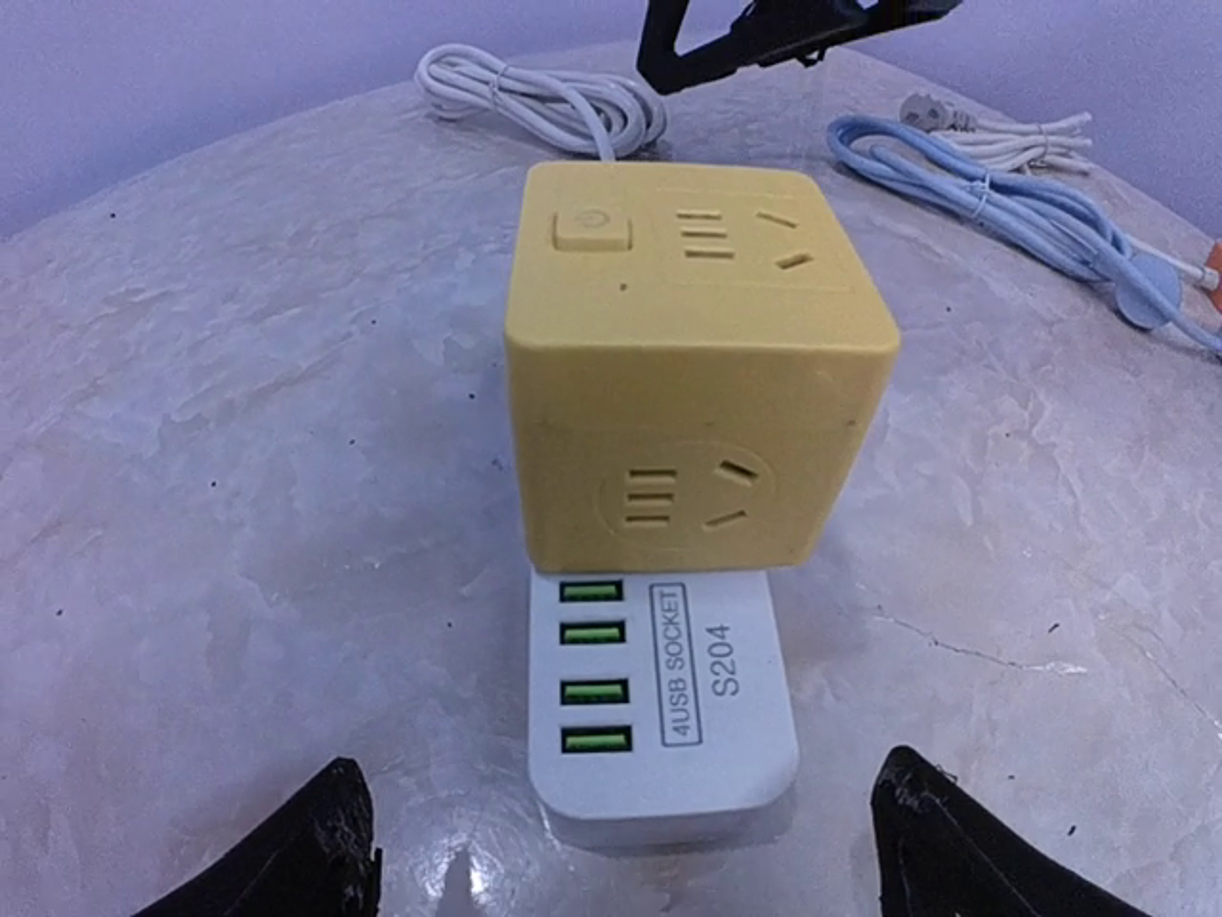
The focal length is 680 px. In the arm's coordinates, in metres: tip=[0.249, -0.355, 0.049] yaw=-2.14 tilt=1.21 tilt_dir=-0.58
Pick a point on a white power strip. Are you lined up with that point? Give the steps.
White power strip: at (663, 740)
Spot straight below the gripper: (618, 812)
Offset right in the picture ≈ 0.008 m
Offset up in the picture ≈ 0.013 m
Picture right, in the arm's axes = (cos(yaw), sin(yaw)) = (cos(-2.14), sin(-2.14)) = (-0.539, -0.842)
Picture up, in the arm's axes = (-sin(yaw), cos(yaw)) = (0.842, -0.539)
Move = offset right * picture right + offset up * picture up = 0.008 * (-0.539, -0.842) + 0.013 * (0.842, -0.539) = (0.007, -0.014) m
Goal = tip + move = (0.249, -0.355) + (0.007, -0.014) = (0.256, -0.369) m
Length of the move = sqrt(0.007^2 + (-0.014)^2) = 0.016 m
Lined up (within 0.02 m)? 0.016 < 0.02, so yes
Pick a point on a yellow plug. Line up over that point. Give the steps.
Yellow plug: at (701, 335)
Spot straight below the gripper: (618, 812)
Offset right in the picture ≈ 0.010 m
Offset up in the picture ≈ 0.047 m
Picture right, in the arm's axes = (cos(yaw), sin(yaw)) = (cos(-2.14), sin(-2.14)) = (-0.539, -0.842)
Picture up, in the arm's axes = (-sin(yaw), cos(yaw)) = (0.842, -0.539)
Move = offset right * picture right + offset up * picture up = 0.010 * (-0.539, -0.842) + 0.047 * (0.842, -0.539) = (0.034, -0.034) m
Goal = tip + move = (0.249, -0.355) + (0.034, -0.034) = (0.283, -0.389) m
Length of the move = sqrt(0.034^2 + (-0.034)^2) = 0.048 m
Lined up to begin with (within 0.02 m)? 0.048 >= 0.02, so no
